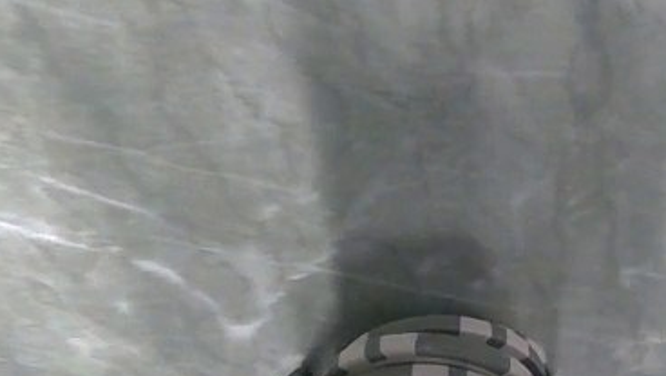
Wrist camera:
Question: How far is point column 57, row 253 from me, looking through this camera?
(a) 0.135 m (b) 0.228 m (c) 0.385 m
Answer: (a)

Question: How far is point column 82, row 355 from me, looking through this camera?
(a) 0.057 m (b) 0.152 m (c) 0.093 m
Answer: (b)

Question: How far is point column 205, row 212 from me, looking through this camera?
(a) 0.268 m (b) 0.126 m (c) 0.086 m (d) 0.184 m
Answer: (b)

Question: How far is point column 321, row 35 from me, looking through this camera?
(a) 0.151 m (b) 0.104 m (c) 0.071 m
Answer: (b)

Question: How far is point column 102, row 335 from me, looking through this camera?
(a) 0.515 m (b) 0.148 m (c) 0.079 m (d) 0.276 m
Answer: (b)

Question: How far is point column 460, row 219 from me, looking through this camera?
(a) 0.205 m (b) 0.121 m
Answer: (b)

